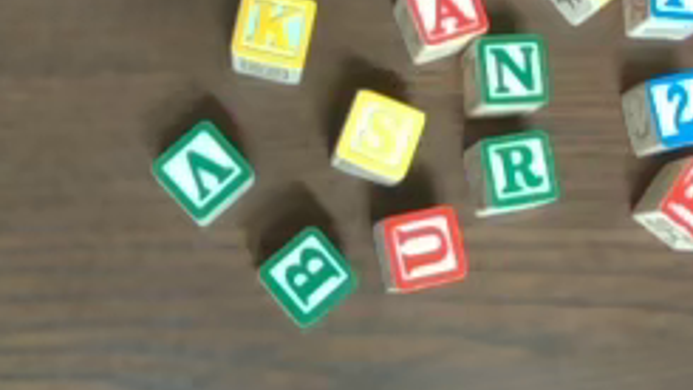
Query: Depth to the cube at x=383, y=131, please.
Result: 0.378 m
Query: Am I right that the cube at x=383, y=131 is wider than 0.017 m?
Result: Yes
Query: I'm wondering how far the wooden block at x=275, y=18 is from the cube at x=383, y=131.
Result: 0.064 m
